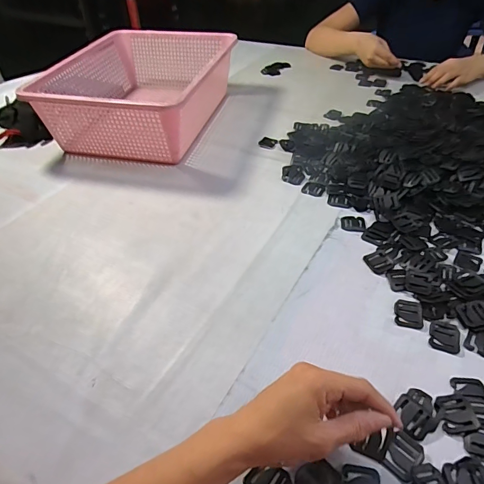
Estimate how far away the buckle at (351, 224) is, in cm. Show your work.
Endpoints: (340, 223), (365, 225)
Real size ≈ 3.8 cm
Apparent size = √((365 − 340)² + (225 − 223)²) = 25 px
Focal length ≈ 380 px
Distance = focal length × real size ÷ apparent size = 380 × 3.8 ÷ 25 = 57.8 cm
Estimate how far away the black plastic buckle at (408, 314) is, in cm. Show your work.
Endpoints: (408, 300), (408, 328)
Real size ≈ 3.2 cm
Apparent size = 328 − 300 = 28 px
Distance = focal length × real size ÷ apparent size = 380 × 3.2 ÷ 28 = 43.4 cm
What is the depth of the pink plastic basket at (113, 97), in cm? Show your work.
Endpoints: (16, 91), (218, 107)
Real size ≈ 43.5 cm
Apparent size = √((218 − 16)² + (107 − 91)²) = 203 px
Distance = focal length × real size ÷ apparent size = 380 × 43.5 ÷ 203 = 81.4 cm
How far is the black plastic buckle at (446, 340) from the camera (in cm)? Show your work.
Endpoints: (445, 321), (445, 352)
Real size ≈ 3.4 cm
Apparent size = 352 − 321 = 31 px
Distance = focal length × real size ÷ apparent size = 380 × 3.4 ÷ 31 = 41.7 cm
